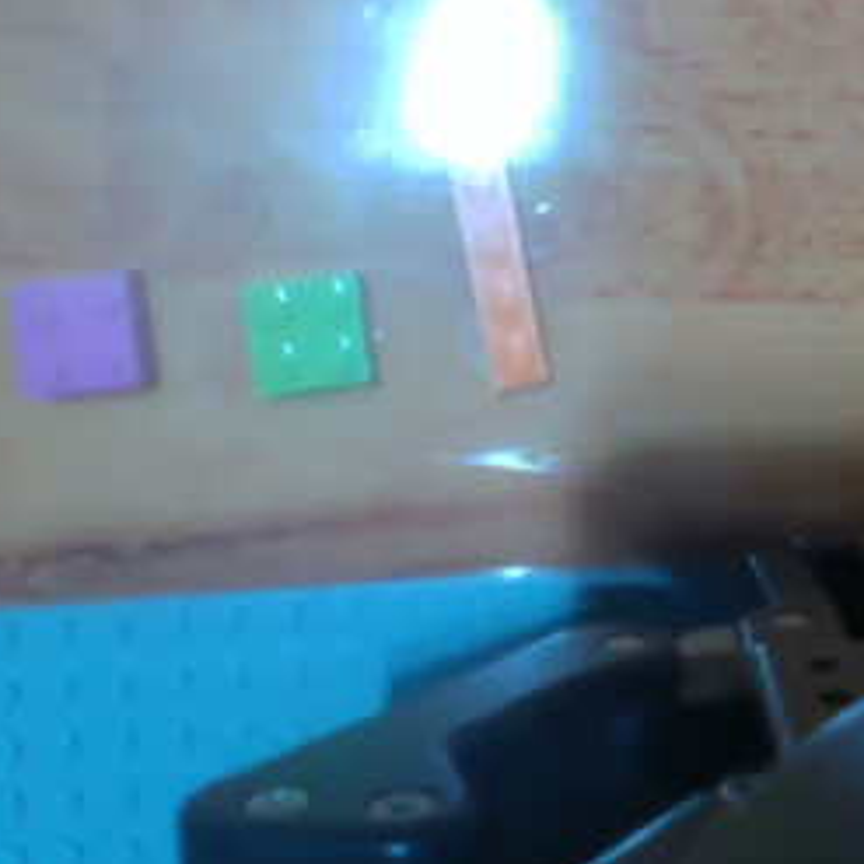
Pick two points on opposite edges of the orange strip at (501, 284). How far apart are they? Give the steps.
True span ≈ 3.2 cm
Edges: (479, 173), (522, 389)
Span in the image = √((522 - 479)² + (389 - 173)²) = 220 px
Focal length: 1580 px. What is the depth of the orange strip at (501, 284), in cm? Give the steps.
Depth = focal length × true span / span in the image = 1580 × 3.2 / 220 = 23.0 cm
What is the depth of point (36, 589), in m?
0.23
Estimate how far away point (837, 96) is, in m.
0.23
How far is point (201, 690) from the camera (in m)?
0.22
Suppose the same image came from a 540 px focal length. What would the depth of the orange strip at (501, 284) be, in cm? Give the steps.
Depth = focal length × true span / span in the image = 540 × 3.2 / 220 = 7.9 cm
